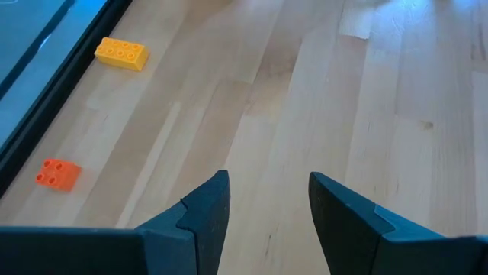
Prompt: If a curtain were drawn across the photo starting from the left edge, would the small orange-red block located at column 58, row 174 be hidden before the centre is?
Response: yes

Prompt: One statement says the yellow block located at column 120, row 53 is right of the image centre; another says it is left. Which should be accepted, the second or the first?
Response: the second

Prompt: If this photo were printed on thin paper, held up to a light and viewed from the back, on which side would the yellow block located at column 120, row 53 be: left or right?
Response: right

